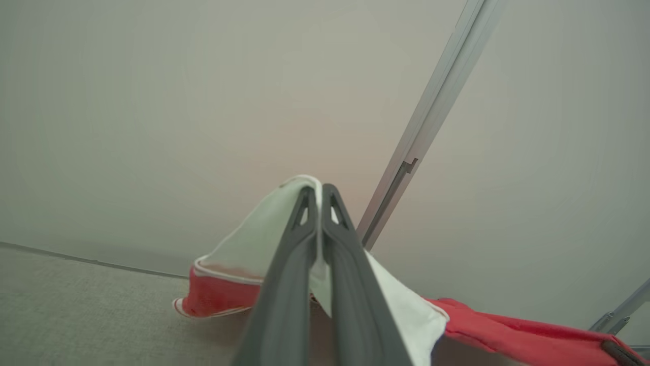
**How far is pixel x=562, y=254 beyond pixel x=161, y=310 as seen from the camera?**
46.5 cm

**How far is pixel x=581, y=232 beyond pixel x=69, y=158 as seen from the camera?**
21.8 cm

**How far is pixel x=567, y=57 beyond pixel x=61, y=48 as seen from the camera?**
9.4 cm

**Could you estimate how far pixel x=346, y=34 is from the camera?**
41.3 cm

